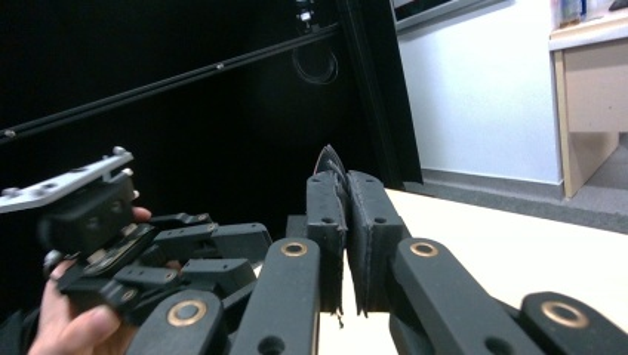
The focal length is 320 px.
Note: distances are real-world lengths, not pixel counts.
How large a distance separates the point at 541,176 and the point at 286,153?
1.194 meters

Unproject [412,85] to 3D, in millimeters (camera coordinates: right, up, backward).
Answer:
(564, 528, -1810)

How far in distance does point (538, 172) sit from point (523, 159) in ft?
0.284

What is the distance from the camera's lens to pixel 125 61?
1130 mm

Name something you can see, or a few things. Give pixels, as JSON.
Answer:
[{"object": "spoon", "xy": [329, 159]}]

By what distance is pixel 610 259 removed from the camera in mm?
404

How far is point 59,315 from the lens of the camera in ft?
0.614

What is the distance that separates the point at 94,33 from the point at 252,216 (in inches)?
35.61

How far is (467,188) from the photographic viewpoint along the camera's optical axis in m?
1.797

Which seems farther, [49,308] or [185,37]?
[185,37]

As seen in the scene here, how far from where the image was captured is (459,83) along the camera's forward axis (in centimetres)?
158.7

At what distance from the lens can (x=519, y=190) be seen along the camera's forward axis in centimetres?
157.4

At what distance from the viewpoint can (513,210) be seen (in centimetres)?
150.4

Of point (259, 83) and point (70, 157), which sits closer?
point (70, 157)

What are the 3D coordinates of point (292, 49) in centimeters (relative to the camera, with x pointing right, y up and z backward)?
(-9.3, 59.6, -148.2)

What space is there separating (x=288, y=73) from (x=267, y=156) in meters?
0.397

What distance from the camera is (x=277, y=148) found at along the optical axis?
150.9 centimetres

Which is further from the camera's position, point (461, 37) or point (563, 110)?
point (461, 37)
